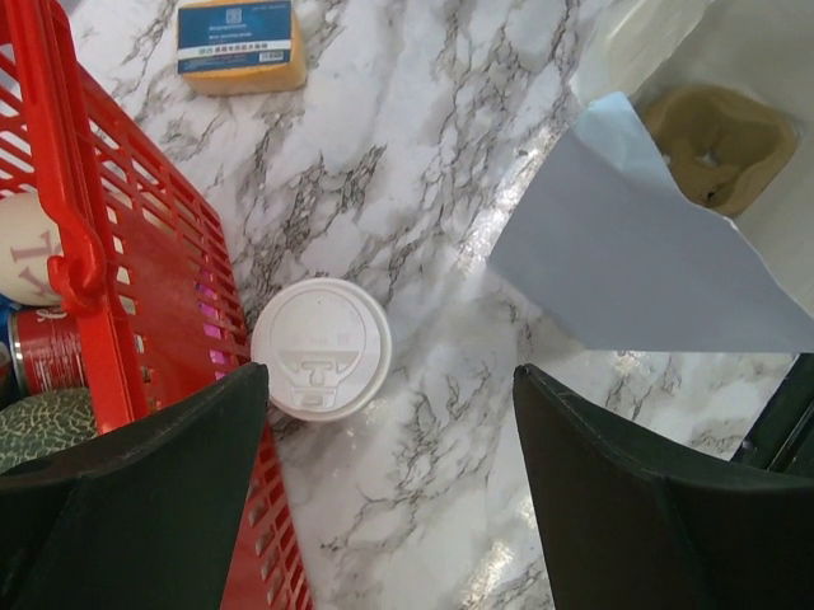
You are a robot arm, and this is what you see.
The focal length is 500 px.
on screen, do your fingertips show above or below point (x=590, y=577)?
above
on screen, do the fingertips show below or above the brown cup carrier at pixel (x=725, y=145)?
below
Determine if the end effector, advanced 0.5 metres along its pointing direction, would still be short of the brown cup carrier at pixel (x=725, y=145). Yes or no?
no
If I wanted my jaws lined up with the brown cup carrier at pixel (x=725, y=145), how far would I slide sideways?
right 0.252 metres
